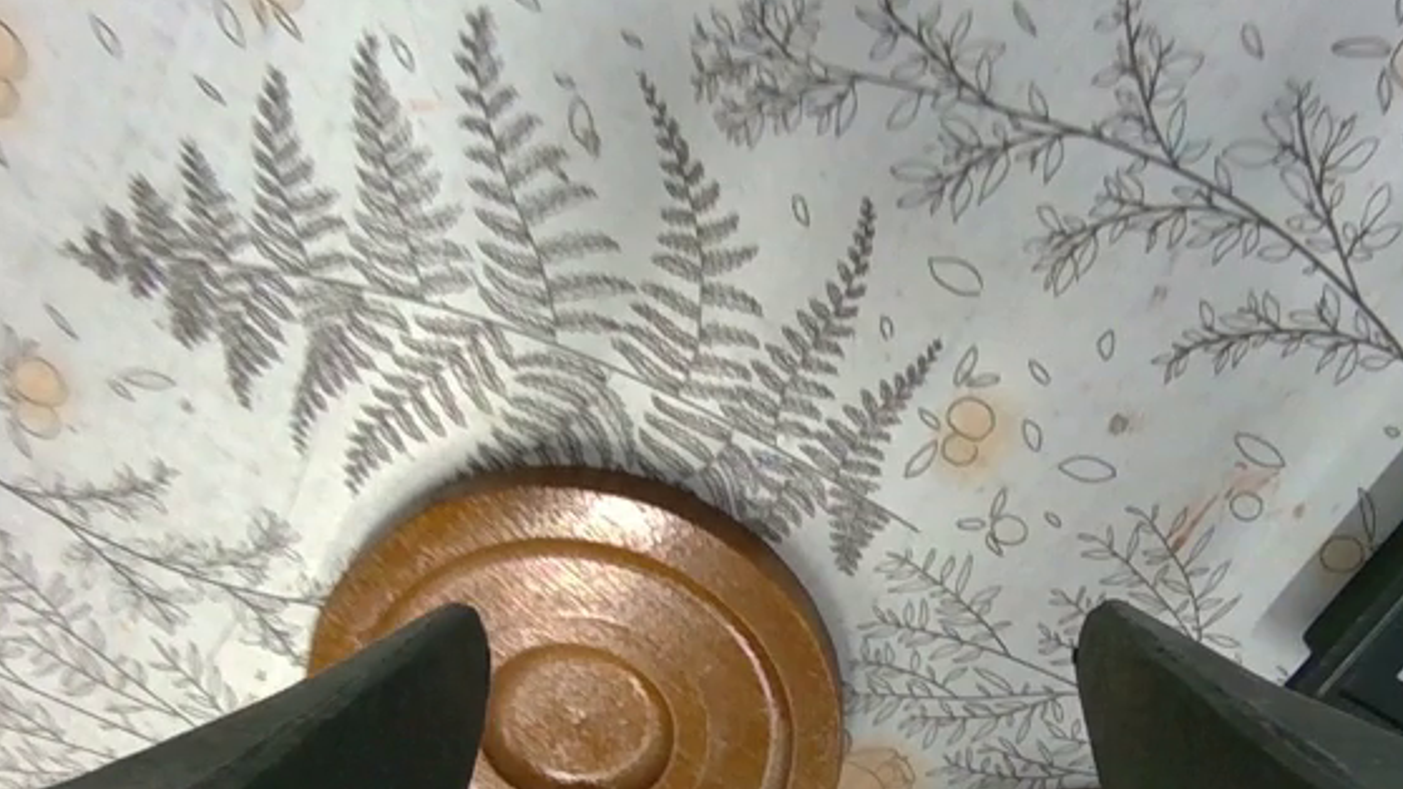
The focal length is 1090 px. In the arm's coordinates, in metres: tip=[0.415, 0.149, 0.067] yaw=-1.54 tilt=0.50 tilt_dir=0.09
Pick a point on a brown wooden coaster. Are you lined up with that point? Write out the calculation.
Brown wooden coaster: at (662, 742)
Where the gripper would land: (796, 465)
Offset right in the image ~ -0.028 m
Offset up in the image ~ -0.059 m
Image right, in the arm's axes = (cos(yaw), sin(yaw)) = (cos(-1.54), sin(-1.54)) = (0.031, -1.000)
Image up, in the arm's axes = (-sin(yaw), cos(yaw)) = (1.000, 0.031)
Move = offset right * image right + offset up * image up = -0.028 * (0.031, -1.000) + (-0.059) * (1.000, 0.031) = (-0.060, 0.026) m
Goal = tip + move = (0.415, 0.149) + (-0.060, 0.026) = (0.355, 0.175) m
Length of the move = sqrt((-0.060)**2 + 0.026**2) = 0.065 m
Lined up (within 0.02 m)? 0.065 >= 0.02, so no
